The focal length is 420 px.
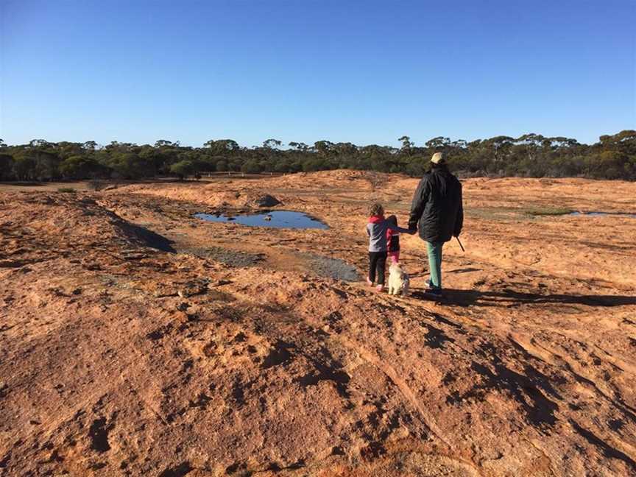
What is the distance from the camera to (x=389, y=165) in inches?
2041

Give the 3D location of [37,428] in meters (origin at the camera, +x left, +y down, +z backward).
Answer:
(1.52, 1.03, -2.30)

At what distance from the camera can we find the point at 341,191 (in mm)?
31672

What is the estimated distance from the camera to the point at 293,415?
2.54 meters

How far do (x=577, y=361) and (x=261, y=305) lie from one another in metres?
2.82

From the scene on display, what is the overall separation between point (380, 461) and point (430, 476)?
0.26m

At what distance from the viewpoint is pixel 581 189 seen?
28.9 m

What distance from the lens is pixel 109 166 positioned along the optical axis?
132ft

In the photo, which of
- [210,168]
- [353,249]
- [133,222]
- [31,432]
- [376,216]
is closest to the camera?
[31,432]

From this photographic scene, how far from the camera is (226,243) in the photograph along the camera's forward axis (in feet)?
32.2

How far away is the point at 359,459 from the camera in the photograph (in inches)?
89.6

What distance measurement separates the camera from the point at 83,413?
243cm

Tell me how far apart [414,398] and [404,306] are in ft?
6.03

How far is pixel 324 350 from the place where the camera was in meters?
3.29

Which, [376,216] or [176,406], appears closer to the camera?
[176,406]

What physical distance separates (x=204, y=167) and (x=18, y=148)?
2280 centimetres

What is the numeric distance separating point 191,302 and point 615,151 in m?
50.6

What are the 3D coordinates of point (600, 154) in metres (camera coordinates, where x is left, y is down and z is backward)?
(-28.17, -8.41, -42.34)

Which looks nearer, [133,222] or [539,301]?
[539,301]

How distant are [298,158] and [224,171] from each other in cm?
1537

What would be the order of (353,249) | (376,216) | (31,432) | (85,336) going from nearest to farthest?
(31,432) → (85,336) → (376,216) → (353,249)

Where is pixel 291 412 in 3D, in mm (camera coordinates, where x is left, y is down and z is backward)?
(162, 1051, -2561)
